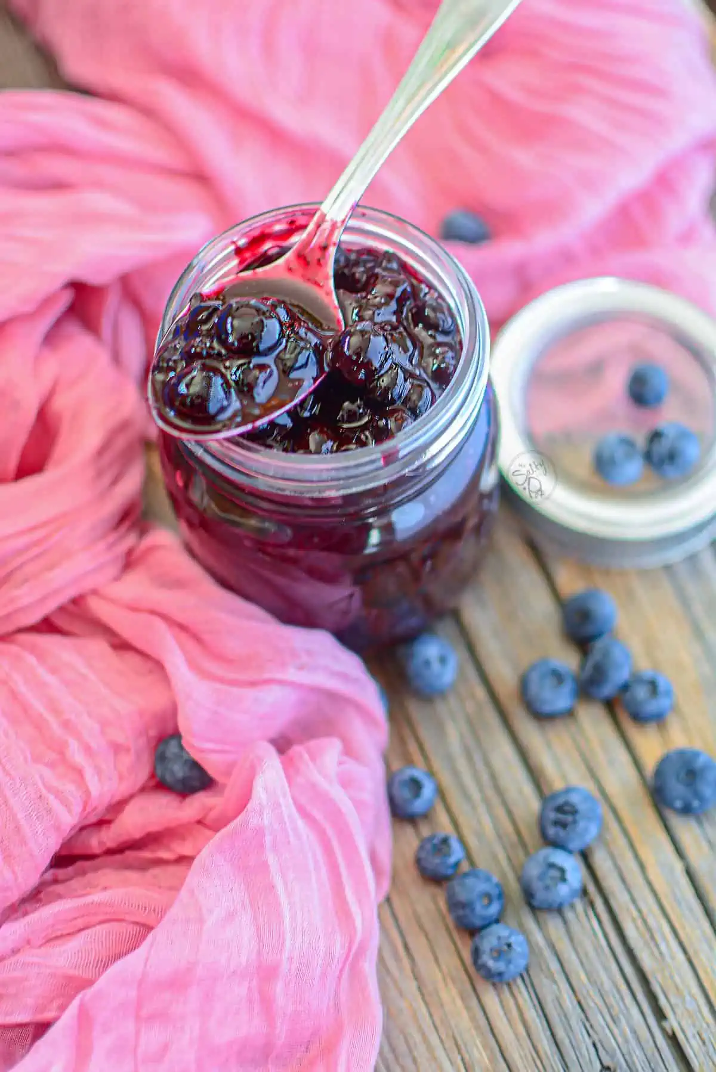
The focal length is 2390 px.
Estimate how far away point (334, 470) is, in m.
0.57
